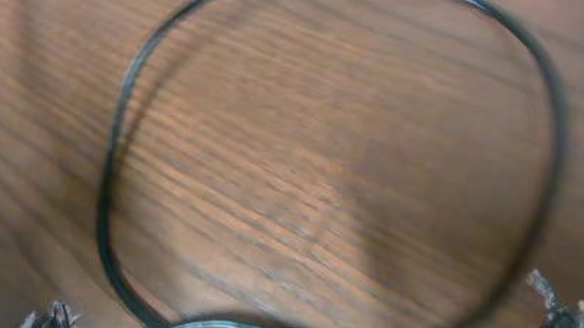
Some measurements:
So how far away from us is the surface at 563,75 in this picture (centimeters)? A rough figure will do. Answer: 21 cm
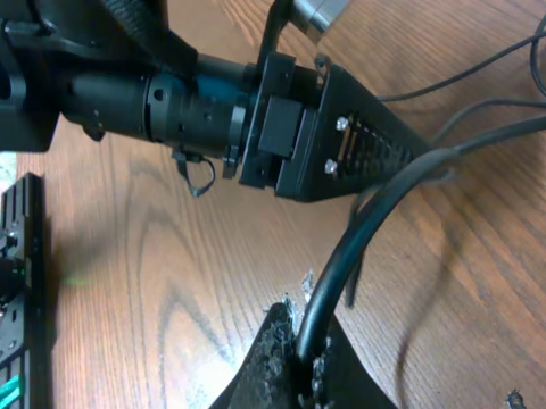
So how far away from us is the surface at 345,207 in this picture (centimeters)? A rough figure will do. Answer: 32 cm
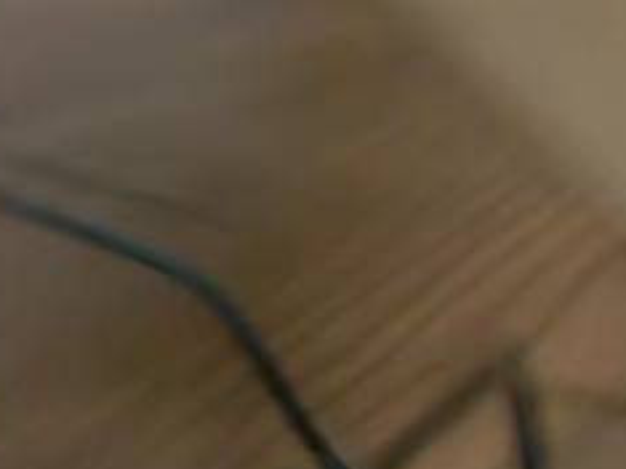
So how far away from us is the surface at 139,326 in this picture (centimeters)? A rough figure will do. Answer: 33 cm
